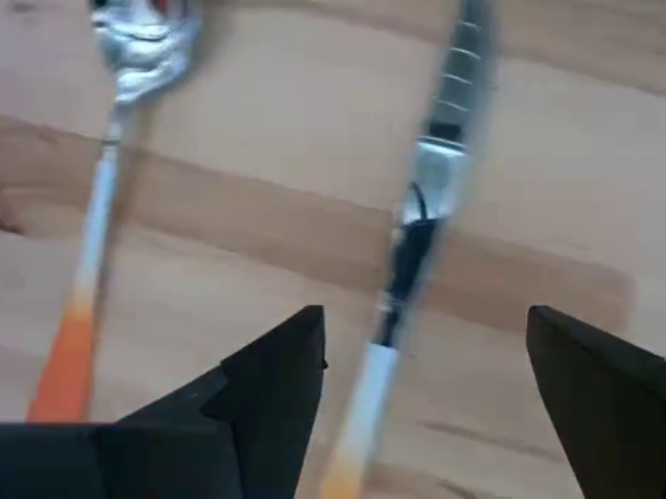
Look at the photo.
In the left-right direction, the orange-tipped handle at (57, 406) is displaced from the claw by 14 cm left.
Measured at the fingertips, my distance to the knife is 8 cm.
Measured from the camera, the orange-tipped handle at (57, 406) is 18 cm away.
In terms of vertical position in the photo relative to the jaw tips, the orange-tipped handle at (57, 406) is further down.
